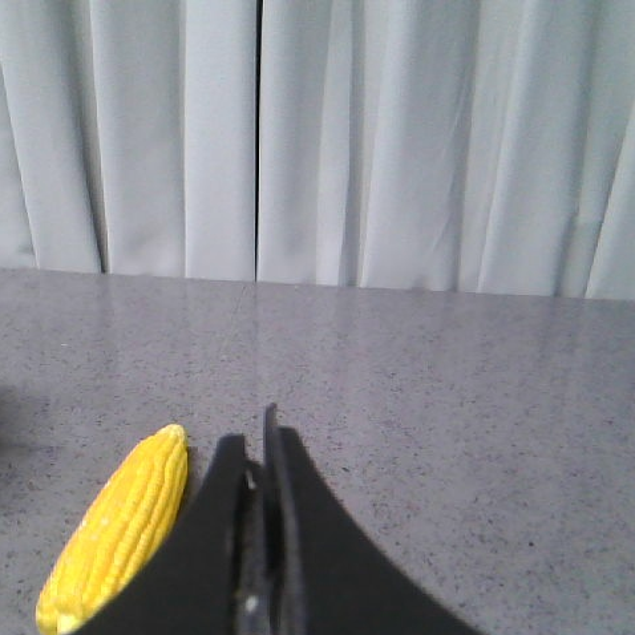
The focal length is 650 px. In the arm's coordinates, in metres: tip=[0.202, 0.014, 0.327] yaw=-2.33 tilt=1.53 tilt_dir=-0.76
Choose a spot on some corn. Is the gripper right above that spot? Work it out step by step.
Corn: pixel (122, 525)
Spot straight below the gripper: below the image
Gap right in the image ≈ -0.079 m
Gap up in the image ≈ 0.185 m
Image right, in the arm's axes = (cos(yaw), sin(yaw)) = (cos(-2.33), sin(-2.33)) = (-0.688, -0.725)
Image up, in the arm's axes = (-sin(yaw), cos(yaw)) = (0.725, -0.688)
Move = gap right × image right + gap up × image up = -0.079 × (-0.688, -0.725) + 0.185 × (0.725, -0.688) = (0.188, -0.070) m
New position = tip + move = (0.202, 0.014) + (0.188, -0.070) = (0.390, -0.056) m
Distance to move = √(0.188² + (-0.070)²) = 0.201 m
Lined up (within 0.02 m)? 0.201 ≥ 0.02, so no
